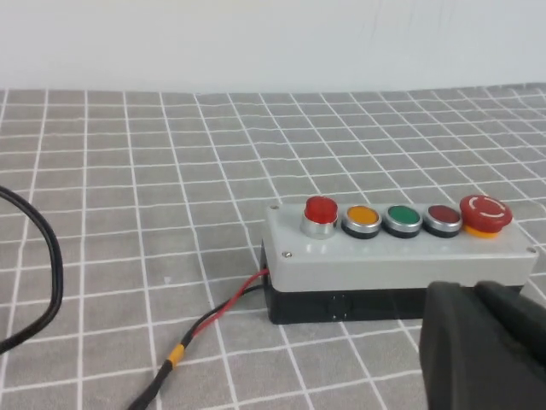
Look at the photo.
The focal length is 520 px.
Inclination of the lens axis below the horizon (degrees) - 34 deg
